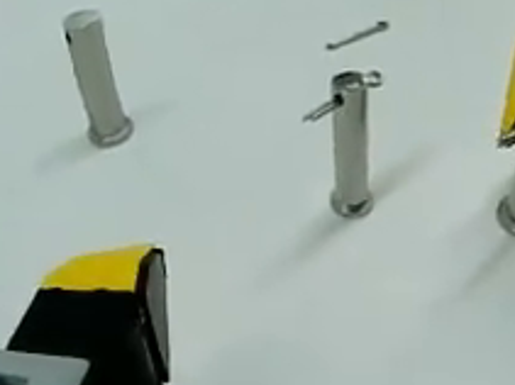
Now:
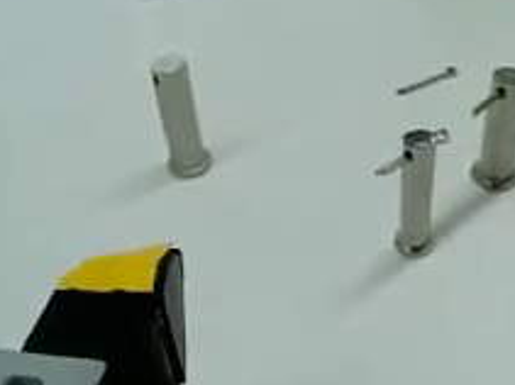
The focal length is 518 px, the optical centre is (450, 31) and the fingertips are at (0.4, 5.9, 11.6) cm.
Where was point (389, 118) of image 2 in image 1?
[315, 76]
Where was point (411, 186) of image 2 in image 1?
[342, 136]
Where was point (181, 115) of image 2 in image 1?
[98, 78]
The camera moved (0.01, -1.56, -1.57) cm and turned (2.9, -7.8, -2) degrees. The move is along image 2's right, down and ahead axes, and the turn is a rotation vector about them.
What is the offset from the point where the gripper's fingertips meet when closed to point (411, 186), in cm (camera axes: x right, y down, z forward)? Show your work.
In image 1: (342, 136)
Lens distortion: too large to triangulate
Estimated depth ≈ 20.5 cm
Right of the camera ≈ -1.6 cm
Down from the camera ≈ 6.3 cm
Offset = (right, down, depth) - fingertips = (-1.6, 6.3, 20.5) - (0.4, 5.9, 11.6) = (-2.0, 0.4, 8.9) cm
Between the fingers? no
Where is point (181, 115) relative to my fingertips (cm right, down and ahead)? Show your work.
In image 1: (98, 78)
Lens distortion: too large to triangulate
Estimated depth ≈ 23.4 cm
Right of the camera ≈ -13.6 cm
Down from the camera ≈ 4.2 cm
Offset = (right, down, depth) - fingertips = (-13.6, 4.2, 23.4) - (0.4, 5.9, 11.6) = (-14.0, -1.7, 11.8) cm
Between the fingers? no
